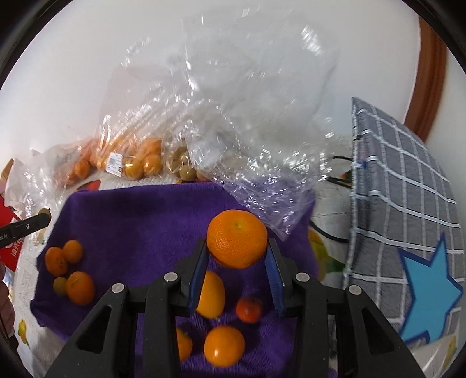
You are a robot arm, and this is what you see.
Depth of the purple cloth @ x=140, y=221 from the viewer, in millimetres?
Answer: 189 mm
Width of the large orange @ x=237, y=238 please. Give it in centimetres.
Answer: 3.7 cm
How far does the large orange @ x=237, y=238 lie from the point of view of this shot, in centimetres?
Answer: 10.3 cm
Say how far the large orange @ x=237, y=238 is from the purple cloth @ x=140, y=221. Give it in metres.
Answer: 0.142 m
